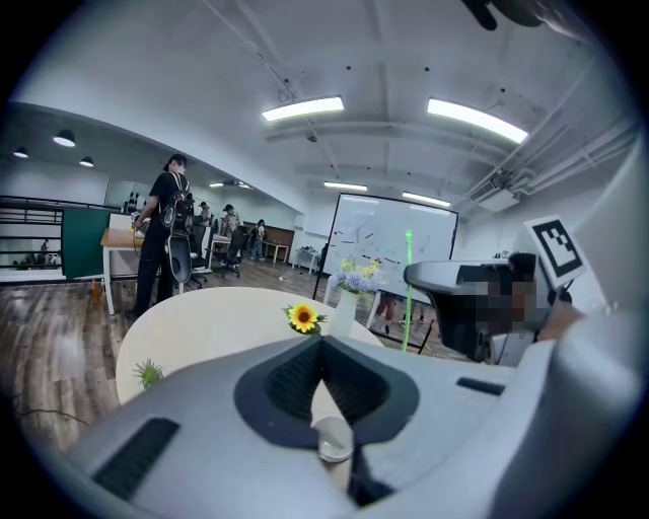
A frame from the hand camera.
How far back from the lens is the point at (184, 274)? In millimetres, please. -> around 1160 millimetres
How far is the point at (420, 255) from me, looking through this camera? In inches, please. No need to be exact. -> around 48 inches
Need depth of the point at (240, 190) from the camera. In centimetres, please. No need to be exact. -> around 457 centimetres
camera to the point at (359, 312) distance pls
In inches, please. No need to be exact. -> around 112 inches
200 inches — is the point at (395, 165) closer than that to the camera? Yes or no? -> yes
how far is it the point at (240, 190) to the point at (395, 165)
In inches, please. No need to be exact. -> around 186 inches
